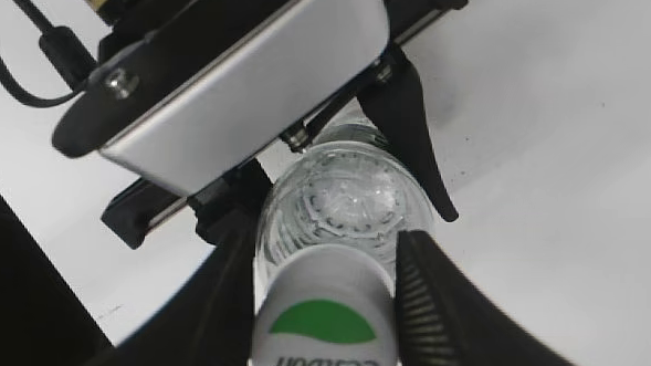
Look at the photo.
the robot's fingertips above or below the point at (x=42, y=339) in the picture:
above
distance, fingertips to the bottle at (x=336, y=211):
50 mm
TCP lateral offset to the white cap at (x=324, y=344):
1 mm to the left
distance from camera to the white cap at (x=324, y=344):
108 mm
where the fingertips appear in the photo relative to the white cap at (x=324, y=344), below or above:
above
